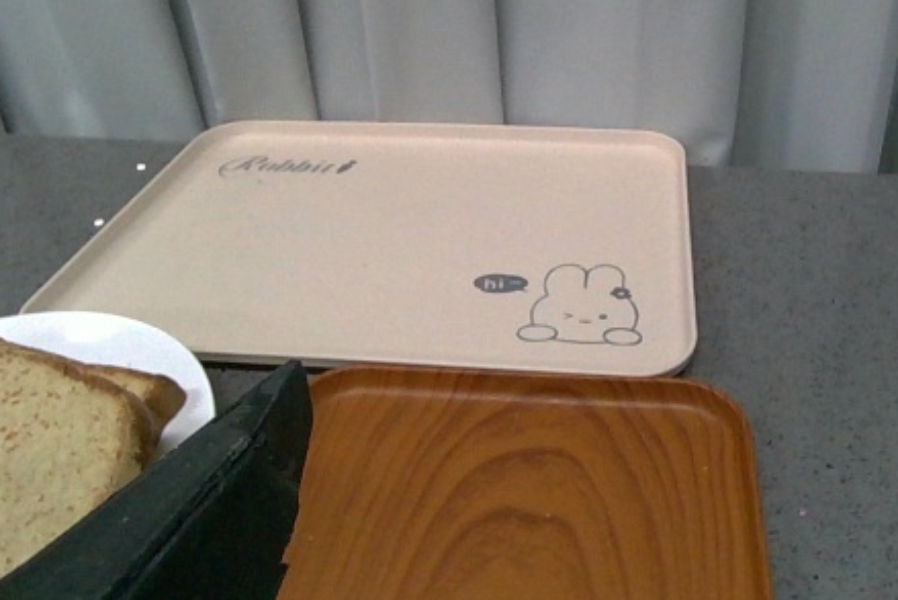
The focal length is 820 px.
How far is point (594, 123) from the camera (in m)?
0.630
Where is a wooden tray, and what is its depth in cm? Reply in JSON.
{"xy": [502, 525], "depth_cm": 34.9}
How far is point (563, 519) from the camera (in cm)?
35.0
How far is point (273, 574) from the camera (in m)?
0.090
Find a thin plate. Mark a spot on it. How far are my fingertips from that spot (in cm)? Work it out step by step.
Where the fingertips would meet: pixel (628, 381), depth ≈ 10.0 cm
Thin plate: pixel (324, 244), depth ≈ 53.0 cm
Forward = object depth - fingertip depth = 53.0 - 10.0 = 43.0 cm
Right of the fingertips ≈ -16.4 cm
Down from the fingertips ≈ 0.8 cm
Distance = √(forward² + right² + down²) = √(43.0² + (-16.4)² + 0.8²) = 46.0 cm
